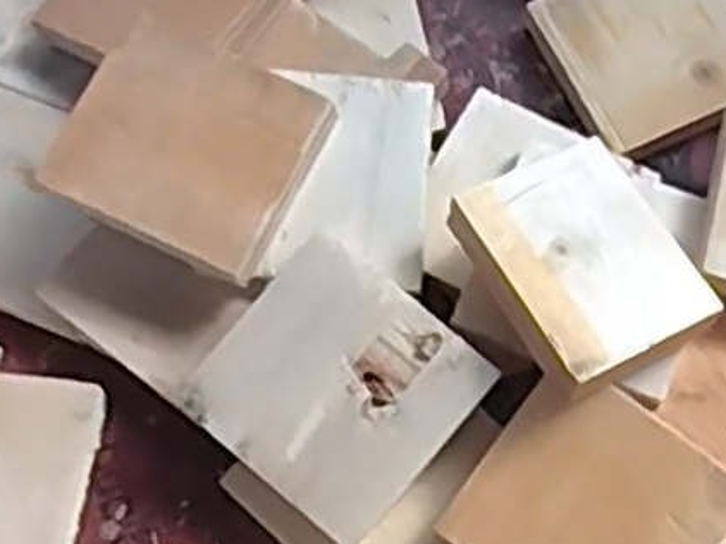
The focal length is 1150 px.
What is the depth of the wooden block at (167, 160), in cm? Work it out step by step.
Opposite edges: (82, 93), (292, 198)
True span ~ 9.4 cm
Span in the image = sqrt((292 - 82)**2 + (198 - 93)**2) = 235 px
Distance from the camera = focal length * true span / span in the image = 1150 * 9.4 / 235 = 46.0 cm
